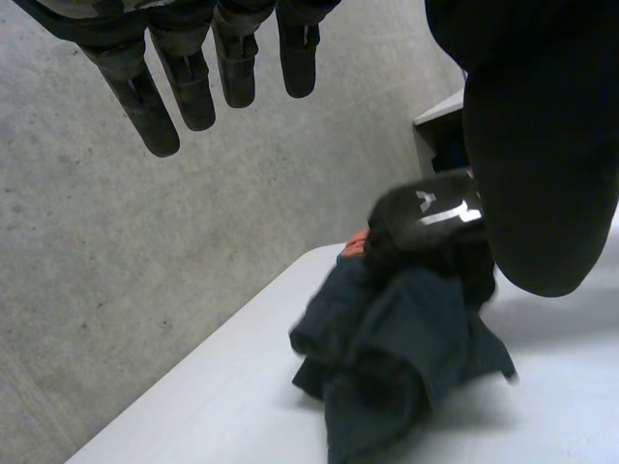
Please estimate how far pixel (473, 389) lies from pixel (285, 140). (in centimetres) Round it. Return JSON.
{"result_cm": 81}

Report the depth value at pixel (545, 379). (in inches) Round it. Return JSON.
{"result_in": 13}

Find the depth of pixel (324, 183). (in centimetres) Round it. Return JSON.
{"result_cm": 114}

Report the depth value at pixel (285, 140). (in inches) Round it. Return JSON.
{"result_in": 41}

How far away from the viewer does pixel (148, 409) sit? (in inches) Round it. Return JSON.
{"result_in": 23}

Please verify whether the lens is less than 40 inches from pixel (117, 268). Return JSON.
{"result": true}

